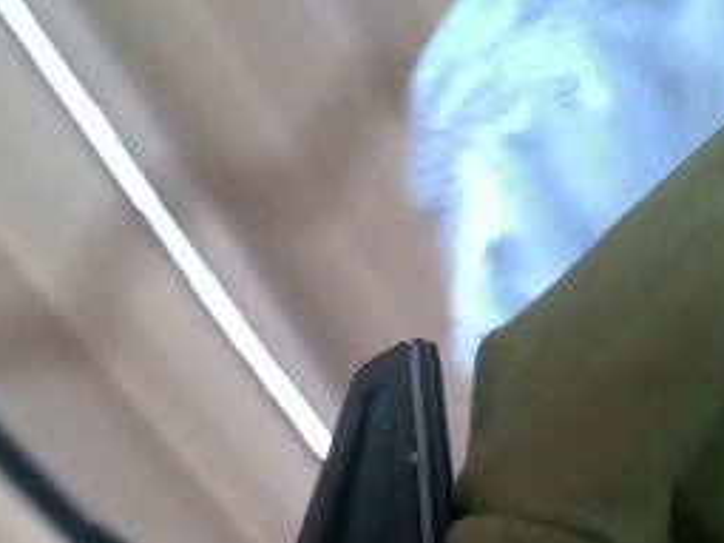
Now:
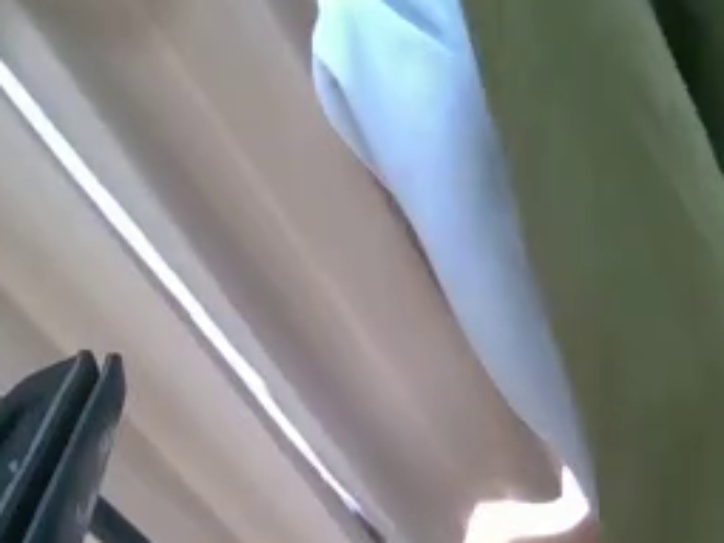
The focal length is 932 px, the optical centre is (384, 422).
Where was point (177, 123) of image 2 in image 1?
[341, 301]
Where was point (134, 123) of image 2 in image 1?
[302, 302]
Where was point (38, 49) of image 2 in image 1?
[221, 239]
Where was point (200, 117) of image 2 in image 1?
[362, 295]
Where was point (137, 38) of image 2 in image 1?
[311, 225]
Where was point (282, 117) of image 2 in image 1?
[440, 297]
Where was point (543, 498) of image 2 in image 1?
out of view
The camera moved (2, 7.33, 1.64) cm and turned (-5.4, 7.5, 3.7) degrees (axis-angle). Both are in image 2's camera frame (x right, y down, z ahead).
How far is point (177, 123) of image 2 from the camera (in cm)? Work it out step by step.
Same point in image 1: (341, 301)
Lens distortion: small
Corrected for the turn = (341, 301) rotated by (5.4, -7.5, -3.7) degrees = (205, 215)
Shift in y = 215 - 123 = 92 px
Pixels from centre = 215 - 422 = -207 px
Depth = (focal length * move down - pixels from centre * move ahead) / shift = (932 * 7.33 - (-207) * 1.64) / 92 = (6831.56 - (-339.48)) / 92 = 7171.04 / 92 = 77.9 cm
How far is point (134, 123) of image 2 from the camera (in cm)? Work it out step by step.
Same point in image 1: (302, 302)
Lens distortion: small
Corrected for the turn = (302, 302) rotated by (5.4, -7.5, -3.7) degrees = (164, 218)
Shift in y = 218 - 123 = 95 px
Pixels from centre = 218 - 422 = -204 px
Depth = (focal length * move down - pixels from centre * move ahead) / shift = (932 * 7.33 - (-204) * 1.64) / 95 = (6831.56 - (-334.56)) / 95 = 7166.12 / 95 = 75.4 cm
